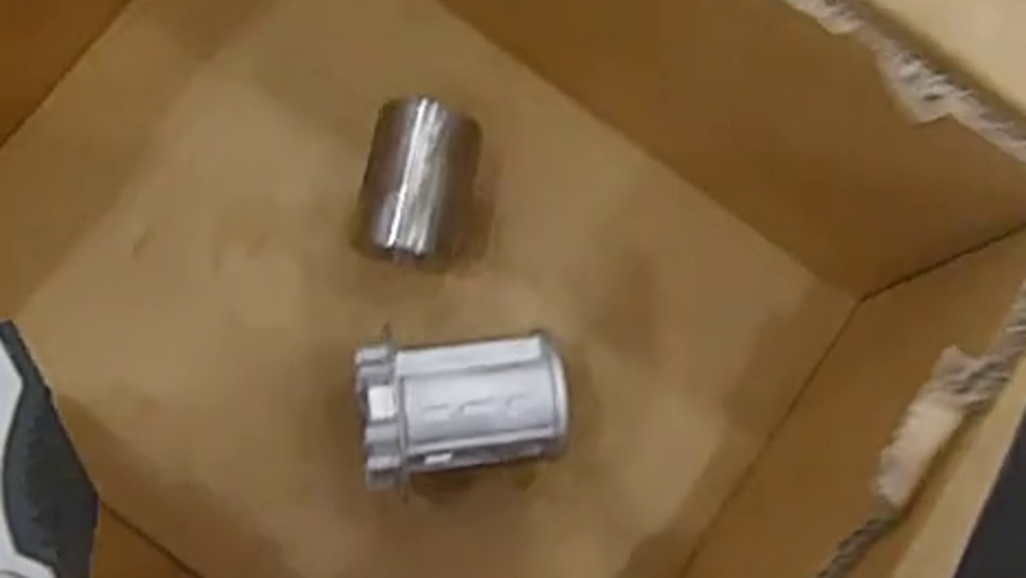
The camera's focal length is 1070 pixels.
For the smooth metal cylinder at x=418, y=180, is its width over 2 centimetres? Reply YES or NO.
YES
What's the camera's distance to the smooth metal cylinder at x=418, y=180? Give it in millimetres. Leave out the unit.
358
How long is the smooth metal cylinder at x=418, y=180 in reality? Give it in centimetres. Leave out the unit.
5.7
